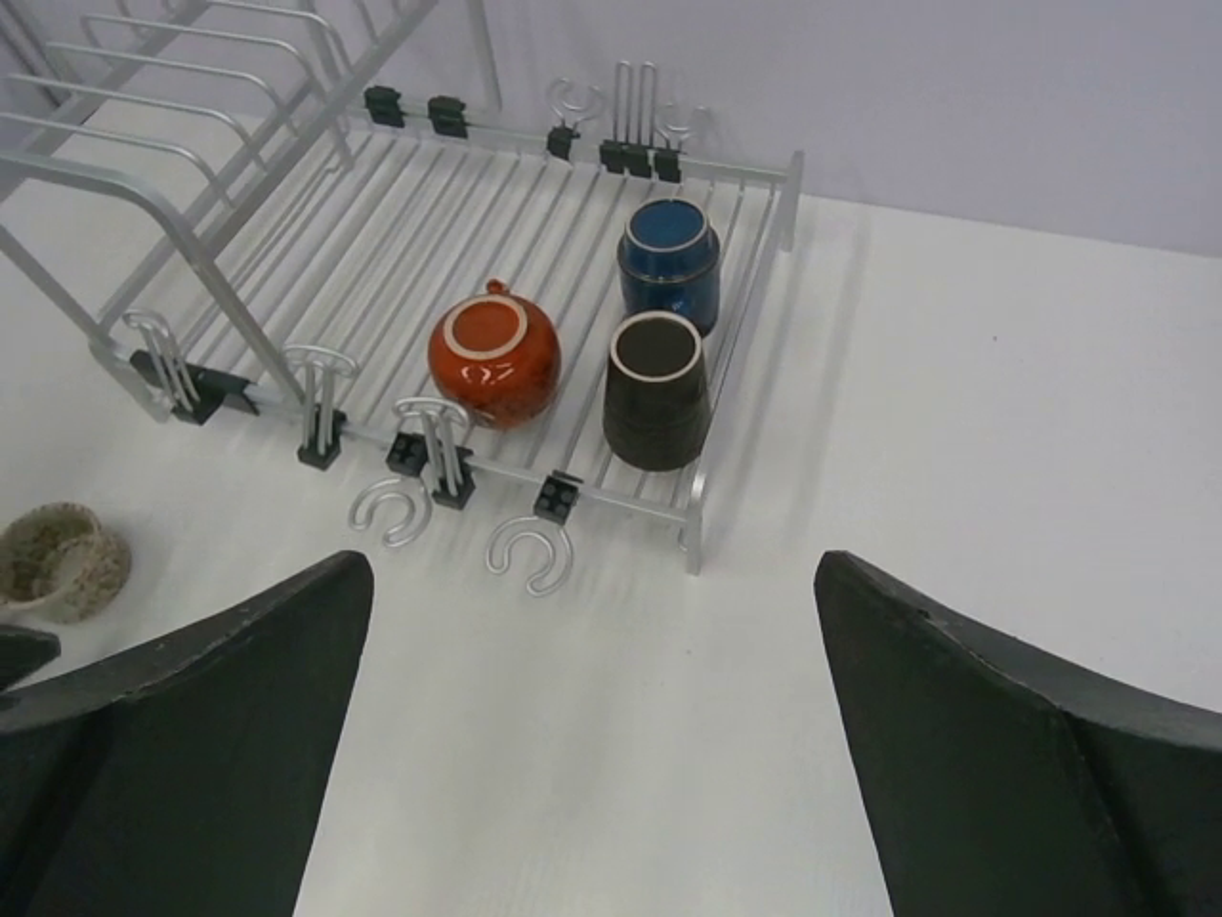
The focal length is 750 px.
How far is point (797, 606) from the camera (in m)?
0.454
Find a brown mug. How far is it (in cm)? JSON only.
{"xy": [657, 388], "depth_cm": 39.7}
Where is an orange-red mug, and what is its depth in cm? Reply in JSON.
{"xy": [493, 358], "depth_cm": 43.7}
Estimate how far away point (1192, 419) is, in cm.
50.4
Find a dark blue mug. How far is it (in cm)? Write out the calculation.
Pixel: (669, 258)
Opposite edges: (619, 266), (720, 266)
Size in the image = 720 − 619 = 101 px
True size ≈ 6.2 cm
Distance from the camera = focal length × true size ÷ size in the image = 750 × 6.2 ÷ 101 = 46.0 cm
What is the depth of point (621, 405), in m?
0.419
